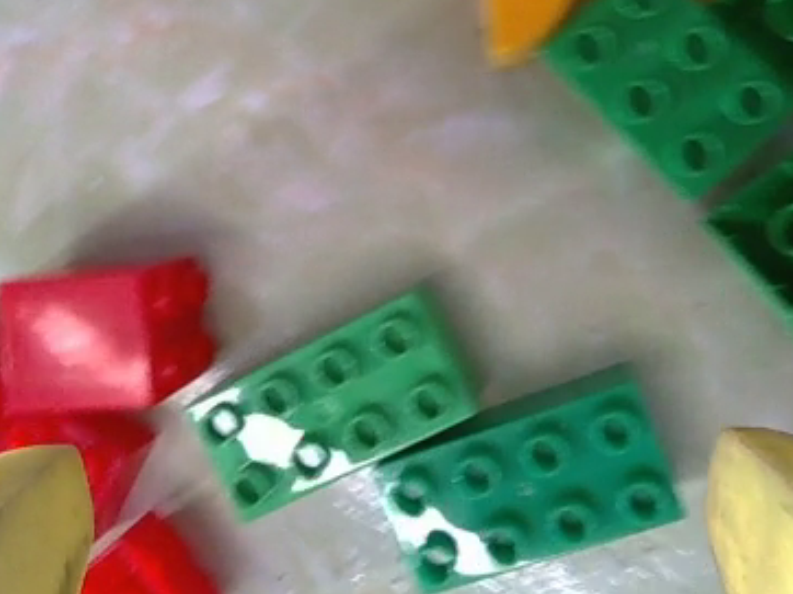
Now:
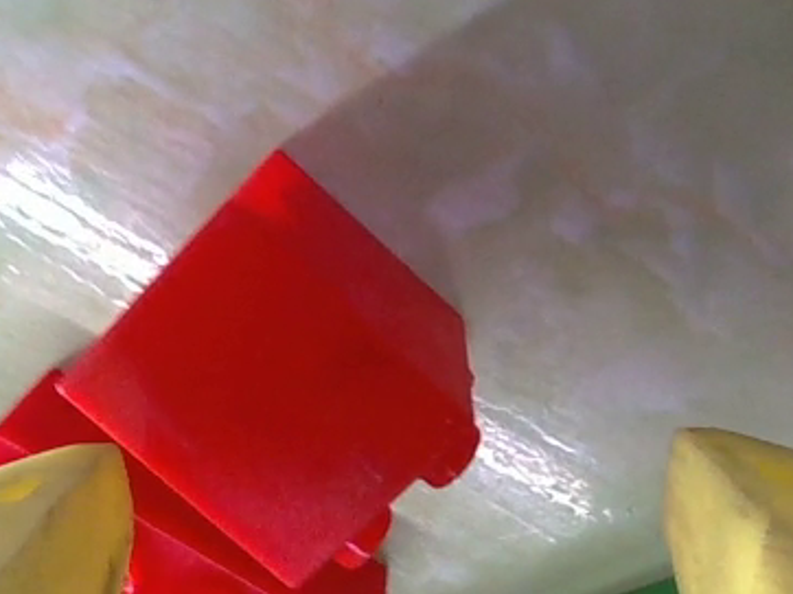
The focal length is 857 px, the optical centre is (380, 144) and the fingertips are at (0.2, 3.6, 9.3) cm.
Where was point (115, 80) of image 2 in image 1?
[24, 42]
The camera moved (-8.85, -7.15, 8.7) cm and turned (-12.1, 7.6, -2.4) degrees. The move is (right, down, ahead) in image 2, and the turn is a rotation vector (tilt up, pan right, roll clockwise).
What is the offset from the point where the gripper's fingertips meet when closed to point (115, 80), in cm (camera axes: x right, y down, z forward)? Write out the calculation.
In image 1: (24, 42)
Lens distortion: small
Corrected for the turn = (24, 42) rotated by (12.1, -7.6, 2.4) degrees = (-133, -183)
Disparity in y = -183 - 80 = -263 px
Pixels from centre = -183 - 144 = -327 px
Depth = (focal length * move down - pixels from centre * move ahead) / disparity = (857 * (-7.15) - (-327) * 8.7) / (-263) = (-6127.55 - (-2844.9)) / (-263) = -3282.65 / (-263) = 12.5 cm
Right of the camera = (x - centre x) * depth / focal length = (115 - 380) * 12.5 / 857 = -3.9 cm
Down from the camera = (y - centre y) * depth / focal length = (80 - 144) * 12.5 / 857 = -0.9 cm
From the fingertips = (right, down, depth) - fingertips = (-3.9, -0.9, 12.5) - (0.2, 3.6, 9.3) = (-4.1, -4.5, 3.2) cm
Between the fingers? no
